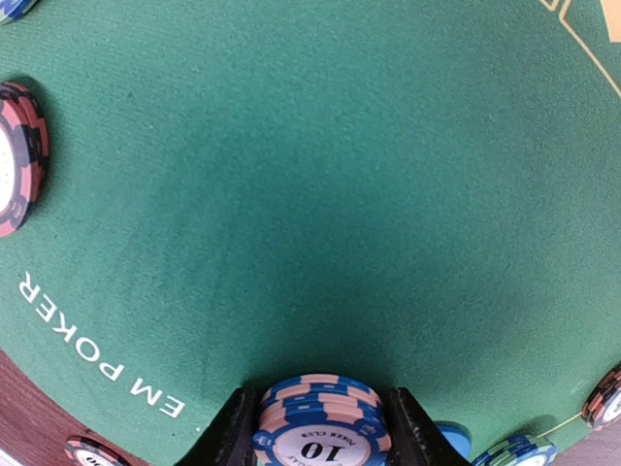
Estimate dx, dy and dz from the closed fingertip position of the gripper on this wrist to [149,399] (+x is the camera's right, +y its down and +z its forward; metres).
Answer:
(-0.058, 0.003, 0.001)

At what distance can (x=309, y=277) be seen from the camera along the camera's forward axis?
3.17 inches

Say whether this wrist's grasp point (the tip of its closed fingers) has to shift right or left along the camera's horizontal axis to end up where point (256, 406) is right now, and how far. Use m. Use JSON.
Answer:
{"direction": "left", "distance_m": 0.019}

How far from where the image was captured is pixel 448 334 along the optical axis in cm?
8.8

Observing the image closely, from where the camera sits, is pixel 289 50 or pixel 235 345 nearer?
pixel 289 50

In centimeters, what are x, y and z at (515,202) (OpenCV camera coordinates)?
(5.4, -0.8, 7.7)

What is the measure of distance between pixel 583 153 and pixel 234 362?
12.0cm

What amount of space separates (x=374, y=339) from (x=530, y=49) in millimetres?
90

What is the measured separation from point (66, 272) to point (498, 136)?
0.125 m

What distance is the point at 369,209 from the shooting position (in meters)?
0.076

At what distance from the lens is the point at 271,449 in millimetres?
74

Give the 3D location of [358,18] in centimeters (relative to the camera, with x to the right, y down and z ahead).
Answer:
(1.0, -4.7, 6.2)

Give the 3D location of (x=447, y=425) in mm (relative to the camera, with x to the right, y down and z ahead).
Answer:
(50, 73, 102)

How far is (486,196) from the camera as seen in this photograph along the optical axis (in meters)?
0.076

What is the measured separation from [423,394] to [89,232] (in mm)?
112

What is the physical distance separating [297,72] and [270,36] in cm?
1.0

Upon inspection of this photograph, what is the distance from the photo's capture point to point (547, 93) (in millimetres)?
68

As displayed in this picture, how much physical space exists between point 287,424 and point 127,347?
0.054 meters

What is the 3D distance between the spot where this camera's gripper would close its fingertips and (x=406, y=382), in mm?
28

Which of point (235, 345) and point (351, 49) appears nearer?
point (351, 49)

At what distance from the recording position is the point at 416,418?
2.79 inches

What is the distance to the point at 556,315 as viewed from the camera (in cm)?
9.0

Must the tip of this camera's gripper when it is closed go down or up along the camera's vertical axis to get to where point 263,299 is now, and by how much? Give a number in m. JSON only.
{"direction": "up", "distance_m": 0.037}

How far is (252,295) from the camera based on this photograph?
82 mm
